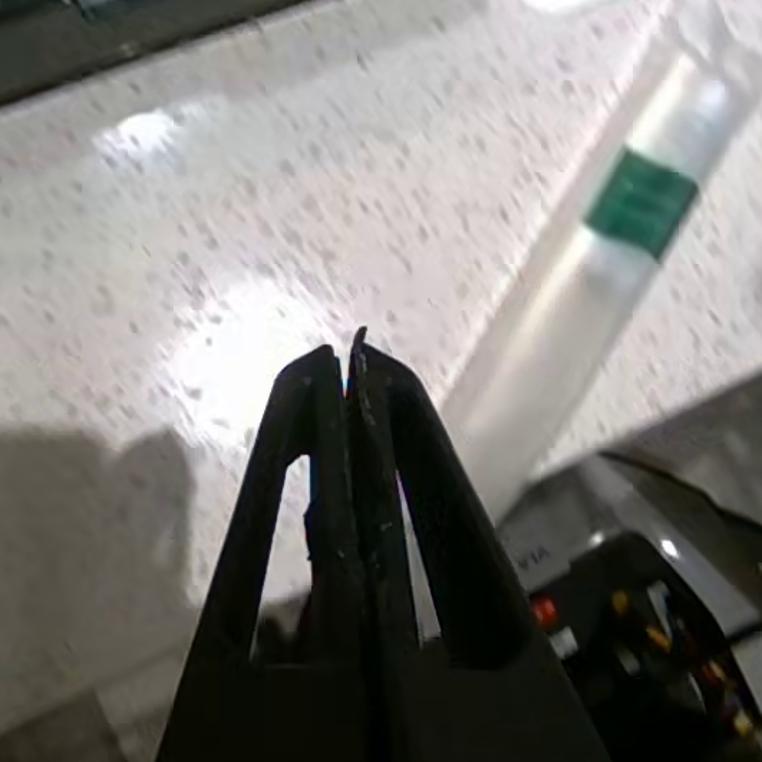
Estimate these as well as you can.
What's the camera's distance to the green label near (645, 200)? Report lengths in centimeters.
It's about 29.3 centimeters away.
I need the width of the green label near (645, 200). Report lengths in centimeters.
The green label near (645, 200): about 2.7 centimeters.
